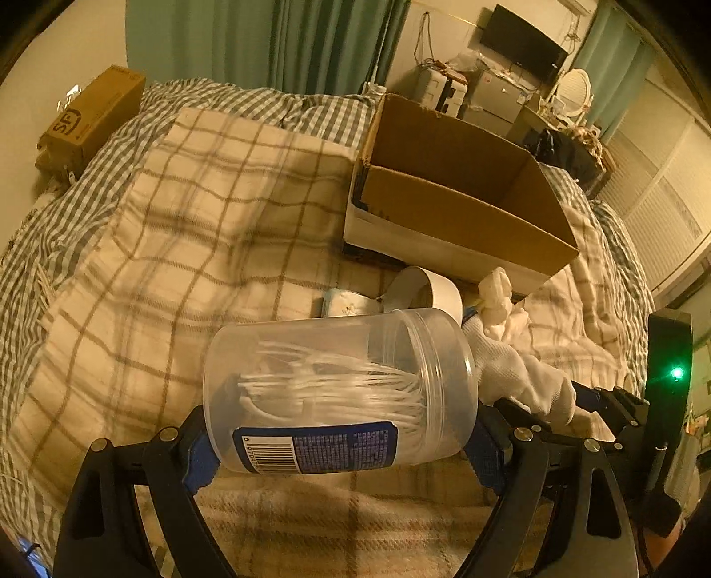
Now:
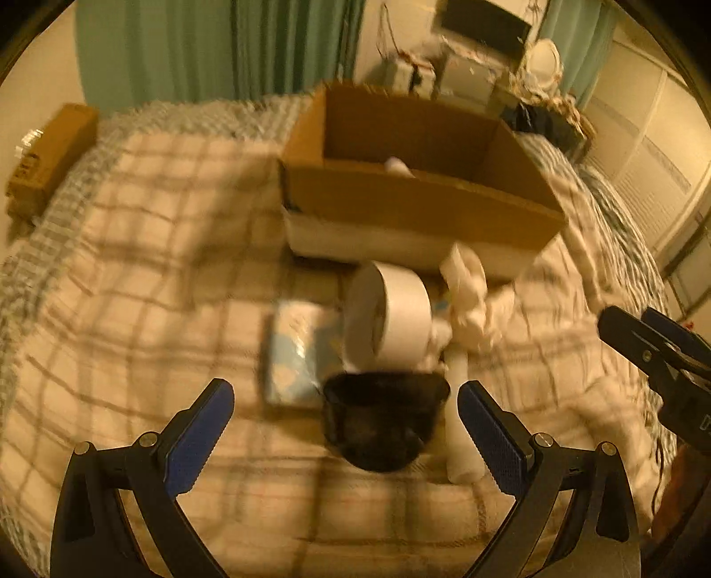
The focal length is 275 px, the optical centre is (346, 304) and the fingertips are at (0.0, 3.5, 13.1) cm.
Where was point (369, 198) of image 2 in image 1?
[428, 209]
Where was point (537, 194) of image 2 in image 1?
[554, 223]
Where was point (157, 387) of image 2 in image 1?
[202, 354]
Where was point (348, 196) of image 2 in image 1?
[411, 204]
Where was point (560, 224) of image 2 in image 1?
[573, 253]
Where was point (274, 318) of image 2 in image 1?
[326, 302]
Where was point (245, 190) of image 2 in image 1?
[296, 180]
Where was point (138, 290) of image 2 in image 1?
[186, 260]
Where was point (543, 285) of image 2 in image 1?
[548, 305]
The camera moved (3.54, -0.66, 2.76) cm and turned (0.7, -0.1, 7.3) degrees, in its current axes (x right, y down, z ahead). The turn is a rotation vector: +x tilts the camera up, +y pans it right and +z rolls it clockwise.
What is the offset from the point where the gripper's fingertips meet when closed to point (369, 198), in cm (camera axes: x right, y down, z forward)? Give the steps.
Match in image 1: (428, 209)
Lens distortion: too large to triangulate
Depth by eye ≈ 15.7 cm
Right of the camera ≈ 1.4 cm
Down from the camera ≈ -6.4 cm
From the fingertips = (right, down, depth) − fingertips = (1.4, -6.4, 15.7) − (0.0, 3.5, 13.1) = (1.4, -9.9, 2.6) cm
Would the fingertips close on that exact spot? no
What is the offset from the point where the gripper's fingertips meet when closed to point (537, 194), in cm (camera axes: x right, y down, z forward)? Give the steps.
Match in image 1: (554, 223)
Lens distortion: too large to triangulate
Depth by eye ≈ 18.7 cm
Right of the camera ≈ 17.2 cm
Down from the camera ≈ -9.9 cm
From the fingertips = (right, down, depth) − fingertips = (17.2, -9.9, 18.7) − (0.0, 3.5, 13.1) = (17.2, -13.4, 5.6) cm
Would the fingertips close on that exact spot? no
